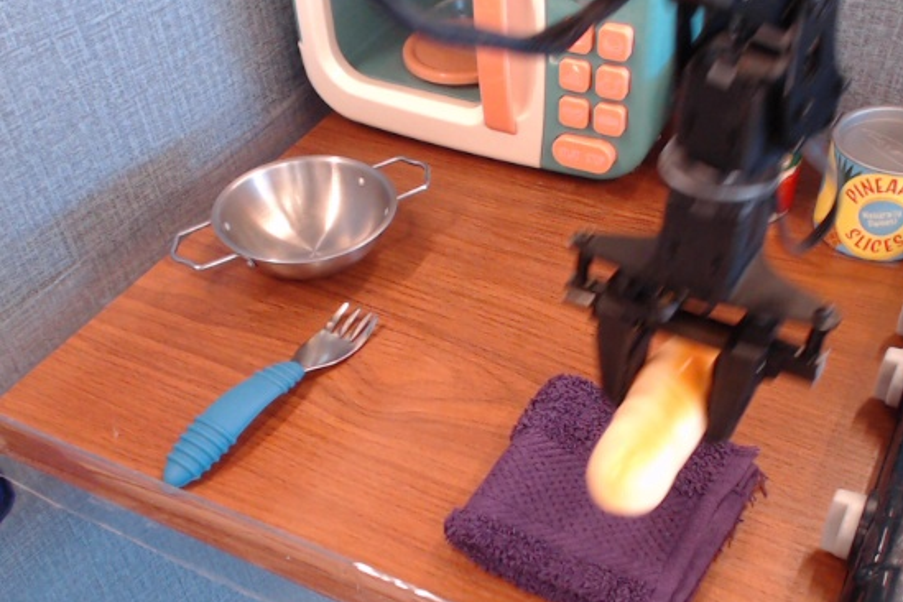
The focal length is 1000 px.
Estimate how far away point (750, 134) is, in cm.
30.7
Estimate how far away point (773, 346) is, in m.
0.361
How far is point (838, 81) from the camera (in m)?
0.316
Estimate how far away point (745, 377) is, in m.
0.360
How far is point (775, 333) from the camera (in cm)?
35.6
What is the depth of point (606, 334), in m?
0.382
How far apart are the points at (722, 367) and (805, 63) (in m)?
0.113
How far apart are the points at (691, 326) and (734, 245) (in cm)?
4.5
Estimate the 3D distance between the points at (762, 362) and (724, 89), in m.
0.099
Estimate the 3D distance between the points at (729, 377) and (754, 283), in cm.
3.5
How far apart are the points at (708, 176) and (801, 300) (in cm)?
6.1
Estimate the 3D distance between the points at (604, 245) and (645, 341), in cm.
5.2
